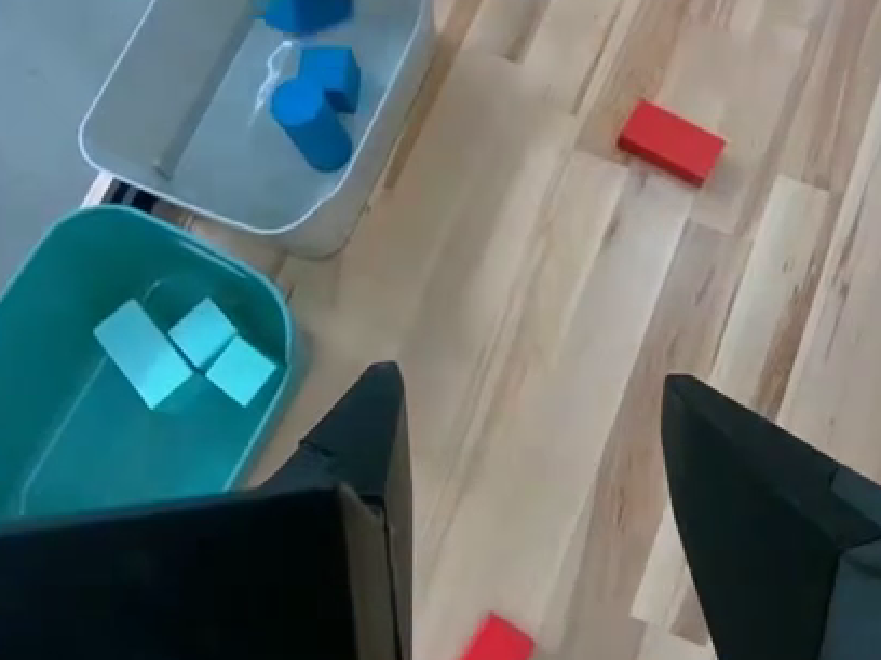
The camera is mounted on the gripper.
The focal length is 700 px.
Length of the red bar block at (661, 139)? (in cm) Round it.
Answer:
6
Can I get the width of the light teal block at (139, 348)? (in cm) Round it.
Answer:
3
What's the distance between the red bar block at (661, 139) and the blue block at (301, 108)? (in cm) Round it.
Answer:
21
camera to the red bar block at (661, 139) distance pls
(in cm) Round it.
Answer:
43
